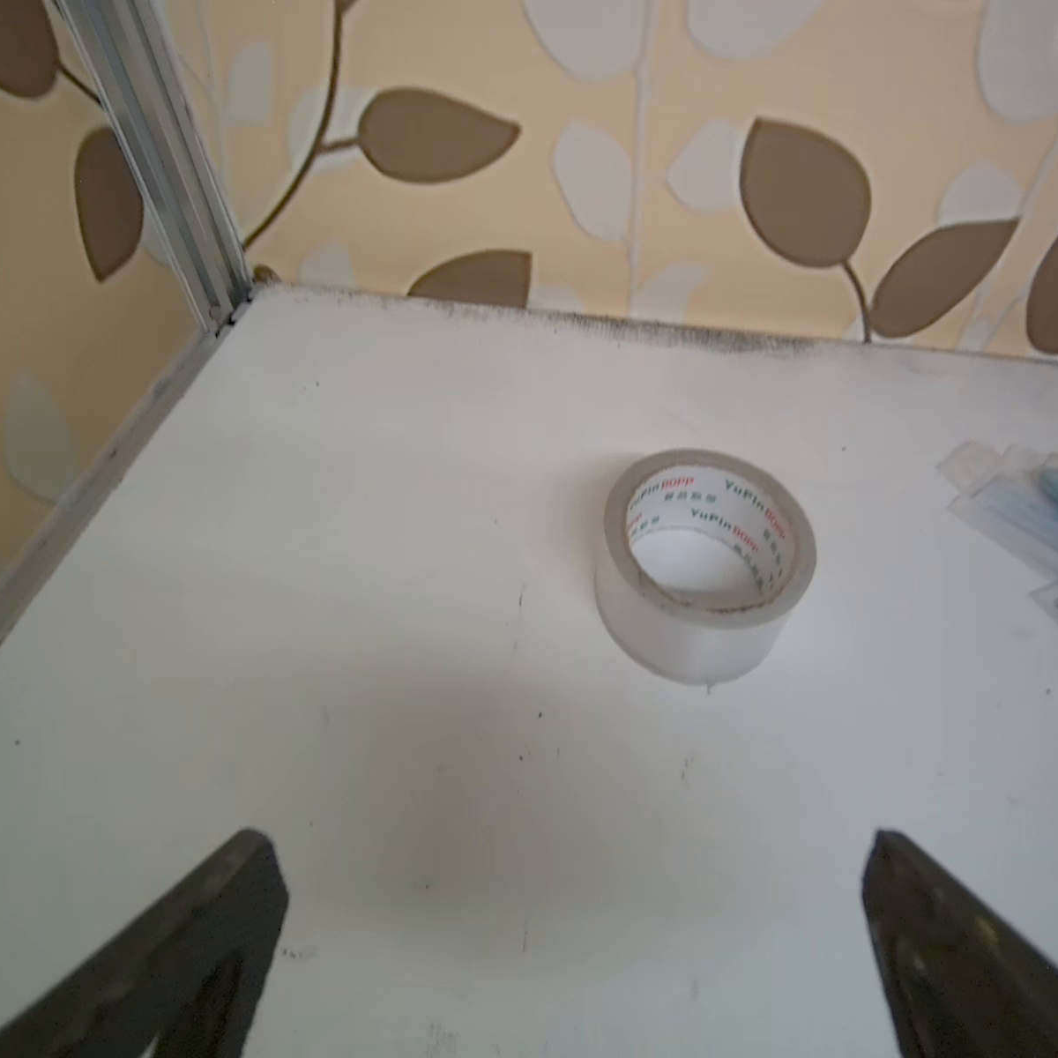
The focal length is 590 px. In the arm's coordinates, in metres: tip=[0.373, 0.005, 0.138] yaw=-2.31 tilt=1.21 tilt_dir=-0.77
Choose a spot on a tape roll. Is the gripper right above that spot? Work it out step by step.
Tape roll: pixel (706, 567)
Going straight down, the gripper lands at: (539, 988)
Error right in the picture: about 0.083 m
Error up in the picture: about 0.170 m
Picture right, in the arm's axes = (cos(yaw), sin(yaw)) = (cos(-2.31), sin(-2.31)) = (-0.674, -0.739)
Picture up, in the arm's axes = (-sin(yaw), cos(yaw)) = (0.739, -0.674)
Move = error right * picture right + error up * picture up = 0.083 * (-0.674, -0.739) + 0.170 * (0.739, -0.674) = (0.070, -0.176) m
New position = tip + move = (0.373, 0.005) + (0.070, -0.176) = (0.443, -0.171) m
Distance to move = sqrt(0.070^2 + (-0.176)^2) = 0.189 m
Lined up (within 0.02 m)? 0.189 >= 0.02, so no
